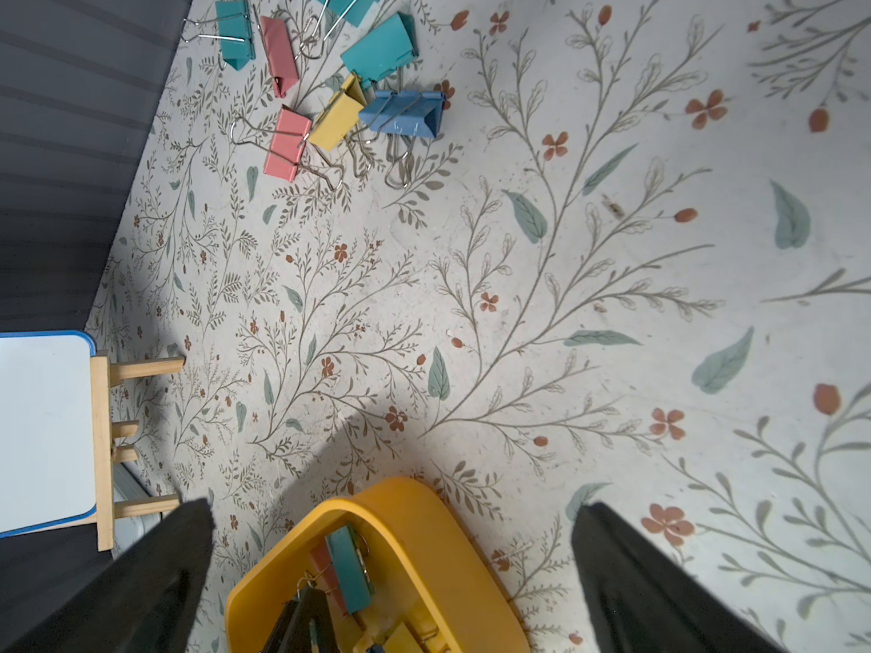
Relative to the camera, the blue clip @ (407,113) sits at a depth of 9.3 inches.
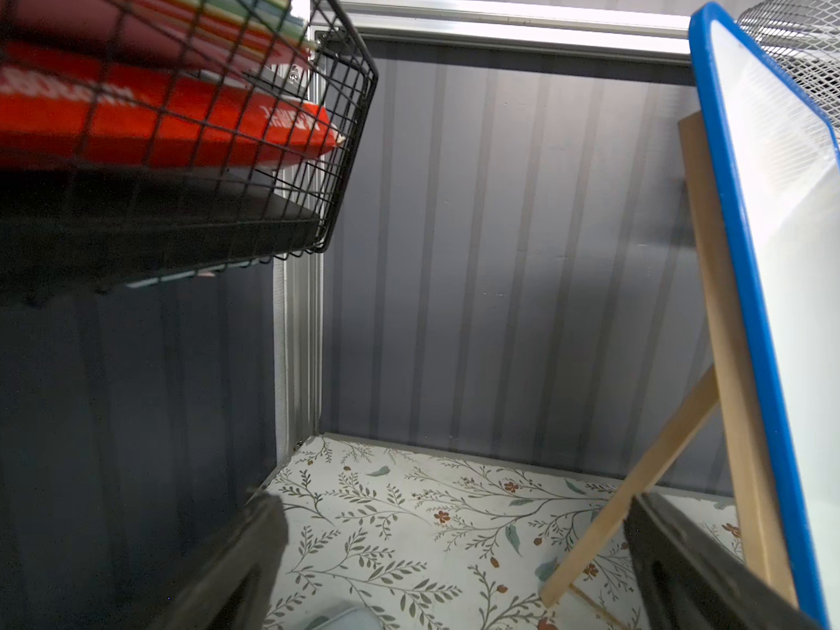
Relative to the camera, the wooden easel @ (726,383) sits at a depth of 4.8 inches.
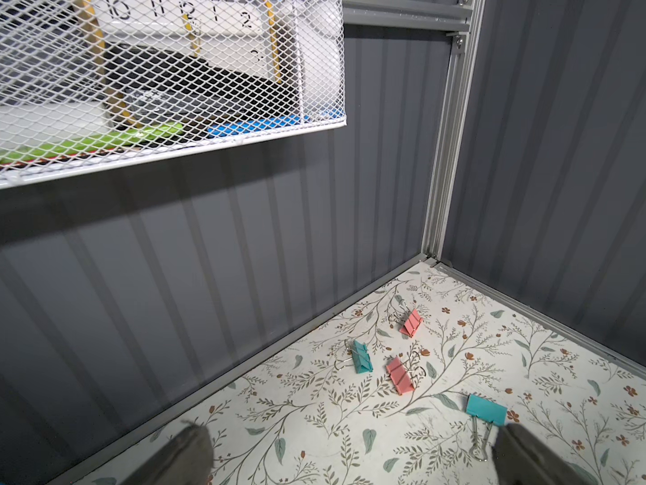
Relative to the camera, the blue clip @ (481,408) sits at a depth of 17.1 inches.
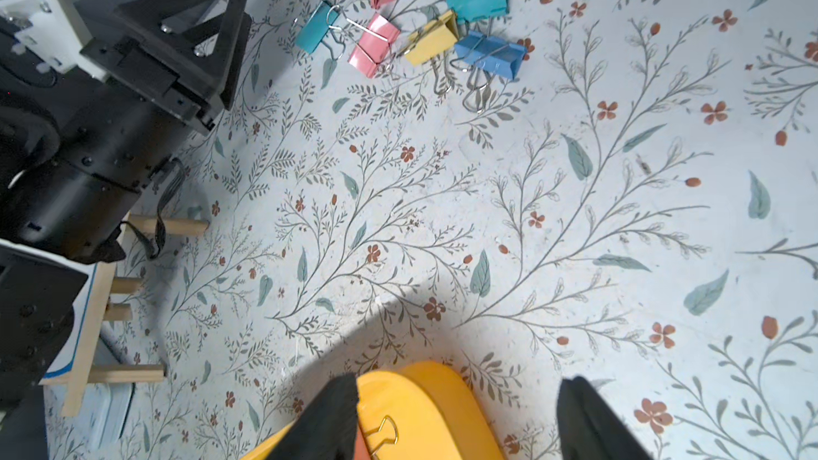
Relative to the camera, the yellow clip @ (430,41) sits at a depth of 12.2 inches.
